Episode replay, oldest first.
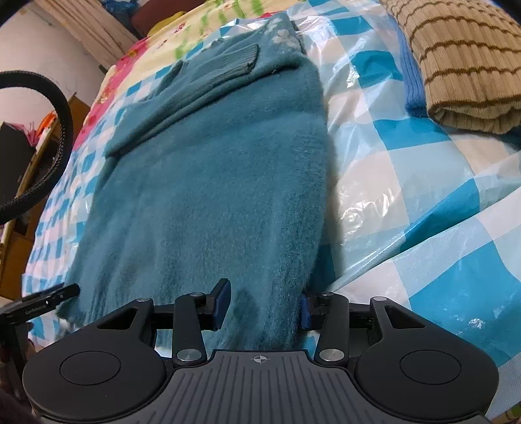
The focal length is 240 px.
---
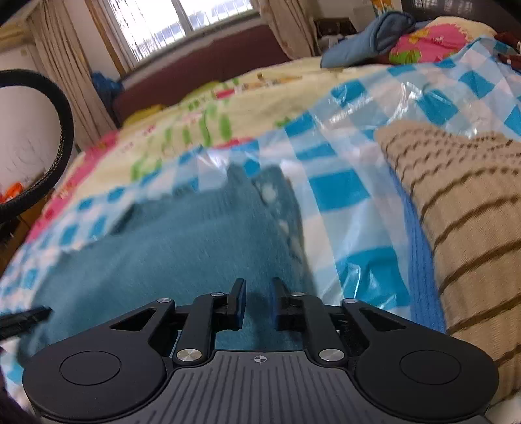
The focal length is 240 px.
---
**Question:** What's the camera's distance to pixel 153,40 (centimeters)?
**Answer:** 163.9

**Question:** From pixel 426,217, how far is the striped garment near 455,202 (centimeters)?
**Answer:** 2.5

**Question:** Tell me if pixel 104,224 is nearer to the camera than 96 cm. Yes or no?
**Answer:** Yes

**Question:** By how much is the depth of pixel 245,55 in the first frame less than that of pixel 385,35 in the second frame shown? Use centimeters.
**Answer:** 12.4

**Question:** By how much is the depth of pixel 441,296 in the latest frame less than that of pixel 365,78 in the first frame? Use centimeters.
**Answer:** 9.9

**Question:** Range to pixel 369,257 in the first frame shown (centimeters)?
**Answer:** 12.9

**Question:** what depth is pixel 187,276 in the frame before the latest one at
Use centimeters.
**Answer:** 20.1

